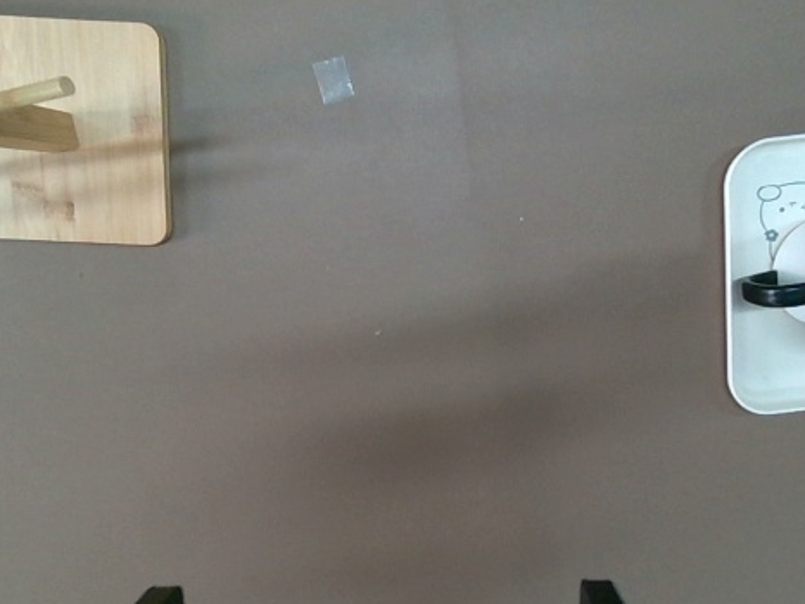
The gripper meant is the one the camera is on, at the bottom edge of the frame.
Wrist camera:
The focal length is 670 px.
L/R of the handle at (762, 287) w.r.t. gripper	Right.
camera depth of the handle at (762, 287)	19 in.
